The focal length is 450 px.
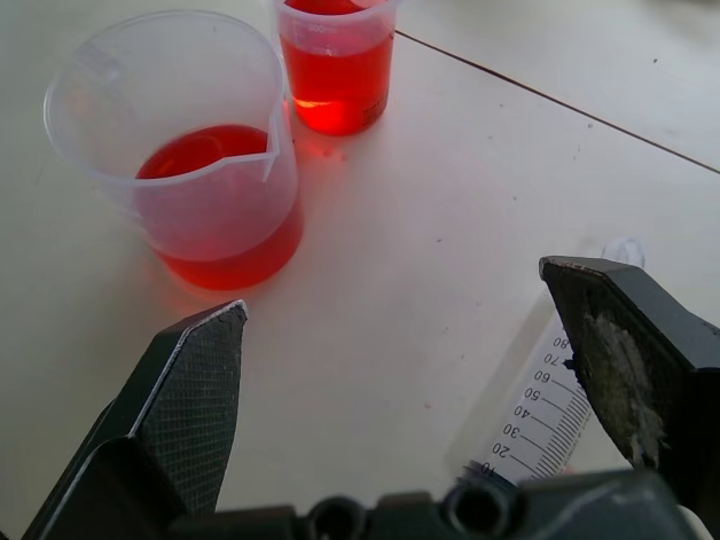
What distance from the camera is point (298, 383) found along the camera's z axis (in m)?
0.210

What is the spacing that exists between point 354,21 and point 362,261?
11.9 cm

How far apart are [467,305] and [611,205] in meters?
0.119

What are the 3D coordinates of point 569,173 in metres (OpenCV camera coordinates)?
(0.130, -0.060, 0.283)

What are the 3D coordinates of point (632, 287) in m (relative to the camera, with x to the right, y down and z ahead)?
(0.043, 0.003, 0.073)

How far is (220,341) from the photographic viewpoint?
8.8 cm

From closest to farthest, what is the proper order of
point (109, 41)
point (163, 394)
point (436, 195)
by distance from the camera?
point (163, 394), point (109, 41), point (436, 195)

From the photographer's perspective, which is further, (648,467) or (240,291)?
(240,291)

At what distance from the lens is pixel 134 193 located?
158 millimetres

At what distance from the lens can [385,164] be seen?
27.0cm

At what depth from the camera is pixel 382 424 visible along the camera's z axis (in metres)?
0.206

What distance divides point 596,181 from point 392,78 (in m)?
0.145

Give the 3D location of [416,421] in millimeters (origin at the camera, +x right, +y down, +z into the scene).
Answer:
(26, 69, 208)

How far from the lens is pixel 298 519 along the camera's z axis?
0.181 ft

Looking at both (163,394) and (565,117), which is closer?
(163,394)

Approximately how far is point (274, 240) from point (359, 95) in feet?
0.344

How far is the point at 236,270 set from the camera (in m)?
0.224

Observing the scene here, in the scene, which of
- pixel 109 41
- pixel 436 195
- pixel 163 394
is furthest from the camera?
pixel 436 195

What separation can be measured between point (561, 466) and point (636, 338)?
16.6 cm

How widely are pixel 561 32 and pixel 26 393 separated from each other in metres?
0.411

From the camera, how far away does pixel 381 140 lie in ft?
0.911

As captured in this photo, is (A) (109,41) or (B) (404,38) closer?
(A) (109,41)

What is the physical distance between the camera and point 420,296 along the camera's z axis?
236 mm
